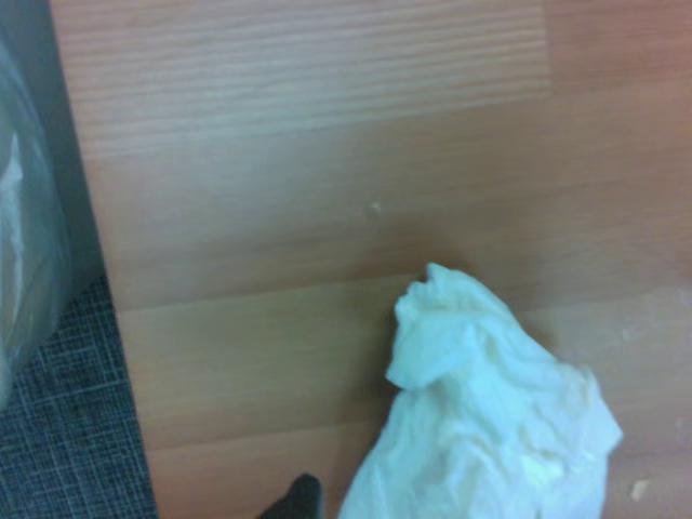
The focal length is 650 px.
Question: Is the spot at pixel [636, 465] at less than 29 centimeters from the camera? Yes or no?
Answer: yes

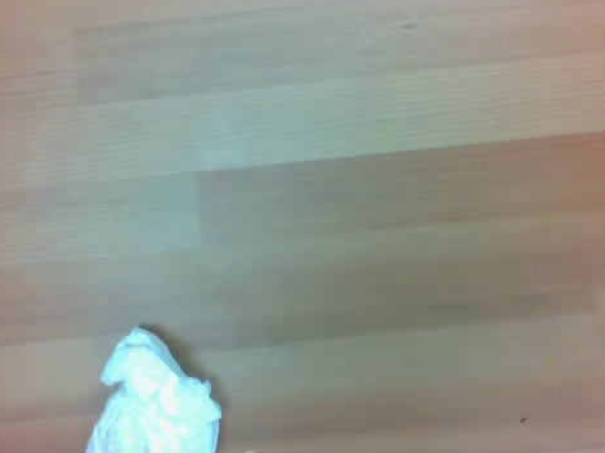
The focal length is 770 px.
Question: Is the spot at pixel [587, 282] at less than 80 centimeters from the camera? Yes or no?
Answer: yes

